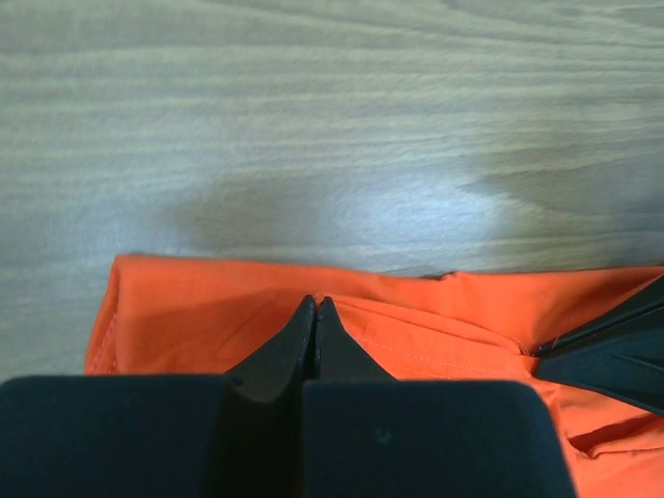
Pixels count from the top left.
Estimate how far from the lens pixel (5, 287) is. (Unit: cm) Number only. 15.4
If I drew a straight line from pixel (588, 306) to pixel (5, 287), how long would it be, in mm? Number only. 274
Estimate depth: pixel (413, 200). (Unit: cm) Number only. 19.8
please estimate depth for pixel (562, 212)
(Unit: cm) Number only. 22.3
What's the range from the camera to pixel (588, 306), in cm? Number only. 22.0
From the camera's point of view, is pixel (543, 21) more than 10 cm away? Yes
